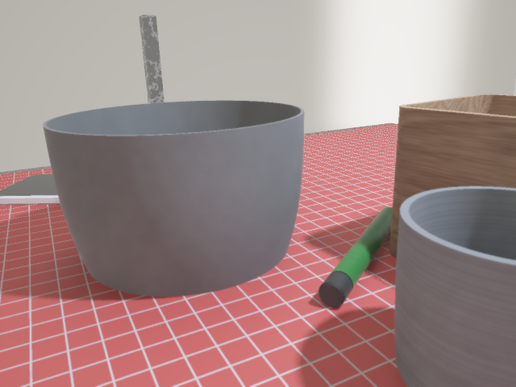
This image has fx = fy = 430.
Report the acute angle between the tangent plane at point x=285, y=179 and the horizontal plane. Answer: 87°
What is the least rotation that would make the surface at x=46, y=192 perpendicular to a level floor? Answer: 89°
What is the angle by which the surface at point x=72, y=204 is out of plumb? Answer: 4°
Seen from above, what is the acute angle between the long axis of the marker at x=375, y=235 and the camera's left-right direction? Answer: 61°
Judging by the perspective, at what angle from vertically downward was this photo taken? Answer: 72°
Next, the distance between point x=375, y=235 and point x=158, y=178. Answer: 13.7 centimetres
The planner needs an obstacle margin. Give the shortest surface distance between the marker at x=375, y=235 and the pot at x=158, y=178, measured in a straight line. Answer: 3.4 centimetres
